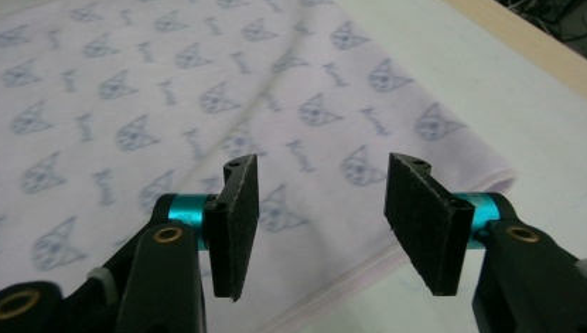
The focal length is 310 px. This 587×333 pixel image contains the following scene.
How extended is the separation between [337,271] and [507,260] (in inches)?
4.52

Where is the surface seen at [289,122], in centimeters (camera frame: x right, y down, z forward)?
(-0.3, -3.1, 21.8)

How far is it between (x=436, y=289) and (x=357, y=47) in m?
0.223

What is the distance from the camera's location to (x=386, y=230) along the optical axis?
0.588 ft

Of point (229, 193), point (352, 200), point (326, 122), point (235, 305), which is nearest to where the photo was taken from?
point (229, 193)

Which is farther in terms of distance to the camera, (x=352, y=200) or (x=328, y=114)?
(x=328, y=114)

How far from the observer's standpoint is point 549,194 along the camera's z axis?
192mm

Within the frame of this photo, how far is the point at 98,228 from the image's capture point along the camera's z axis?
18.0 cm

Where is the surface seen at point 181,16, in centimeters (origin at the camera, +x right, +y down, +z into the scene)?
(-10.3, -13.8, 28.0)

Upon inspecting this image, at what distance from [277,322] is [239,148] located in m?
0.109

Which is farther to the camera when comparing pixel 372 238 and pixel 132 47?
pixel 132 47

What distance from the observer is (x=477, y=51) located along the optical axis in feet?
0.844

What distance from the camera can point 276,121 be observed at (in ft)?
0.718

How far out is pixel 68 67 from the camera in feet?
0.816

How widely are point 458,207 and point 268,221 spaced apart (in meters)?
0.125

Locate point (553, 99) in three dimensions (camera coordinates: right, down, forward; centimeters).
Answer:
(19.6, -5.0, 23.1)

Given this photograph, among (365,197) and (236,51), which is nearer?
(365,197)

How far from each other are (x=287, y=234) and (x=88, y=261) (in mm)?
113

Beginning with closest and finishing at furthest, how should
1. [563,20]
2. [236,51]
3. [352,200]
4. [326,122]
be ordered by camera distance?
[352,200], [326,122], [236,51], [563,20]

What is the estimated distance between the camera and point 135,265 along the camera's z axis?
0.059 m

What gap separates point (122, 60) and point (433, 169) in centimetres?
25.4

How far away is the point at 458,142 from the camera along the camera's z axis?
0.691 ft

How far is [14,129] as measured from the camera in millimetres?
218
